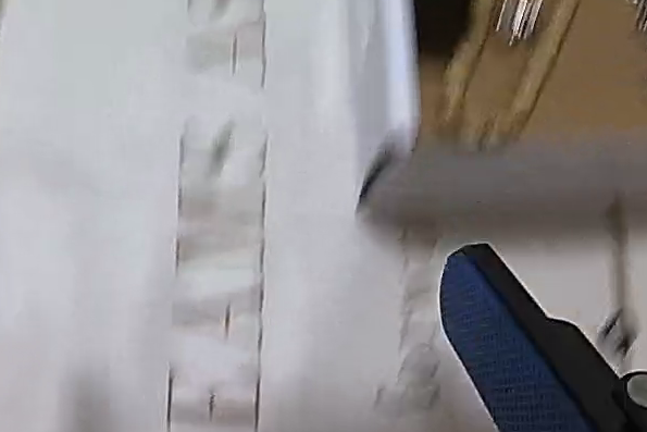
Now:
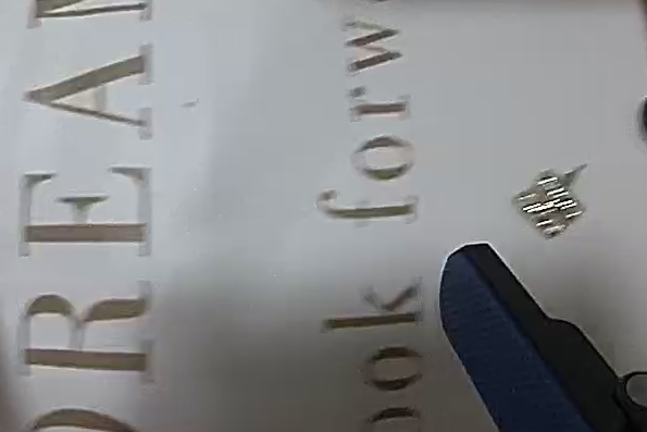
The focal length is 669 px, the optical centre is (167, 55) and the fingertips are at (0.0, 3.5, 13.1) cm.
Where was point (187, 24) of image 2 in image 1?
[291, 269]
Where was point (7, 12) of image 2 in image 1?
[151, 243]
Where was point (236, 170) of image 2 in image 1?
[320, 375]
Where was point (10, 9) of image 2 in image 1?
[154, 241]
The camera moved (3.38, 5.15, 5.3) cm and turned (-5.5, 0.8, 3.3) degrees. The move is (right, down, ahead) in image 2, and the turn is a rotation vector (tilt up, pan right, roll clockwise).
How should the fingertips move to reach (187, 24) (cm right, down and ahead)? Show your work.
Match in image 1: (291, 269)
Lens distortion: too large to triangulate
Depth by eye ≈ 14.9 cm
Right of the camera = (x - centre x) × depth / focal length = (187 - 167) × 14.9 / 669 = 0.4 cm
Down from the camera = (y - centre y) × depth / focal length = (24 - 55) × 14.9 / 669 = -0.7 cm
Offset = (right, down, depth) - fingertips = (0.4, -0.7, 14.9) - (0.0, 3.5, 13.1) = (0.4, -4.2, 1.8) cm
Between the fingers? no
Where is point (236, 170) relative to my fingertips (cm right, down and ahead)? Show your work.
Match in image 1: (320, 375)
Lens distortion: too large to triangulate
Depth by eye ≈ 13.7 cm
Right of the camera = (x - centre x) × depth / focal length = (236 - 167) × 13.7 / 669 = 1.4 cm
Down from the camera = (y - centre y) × depth / focal length = (170 - 55) × 13.7 / 669 = 2.4 cm
Offset = (right, down, depth) - fingertips = (1.4, 2.4, 13.7) - (0.0, 3.5, 13.1) = (1.4, -1.1, 0.6) cm
Between the fingers? maybe
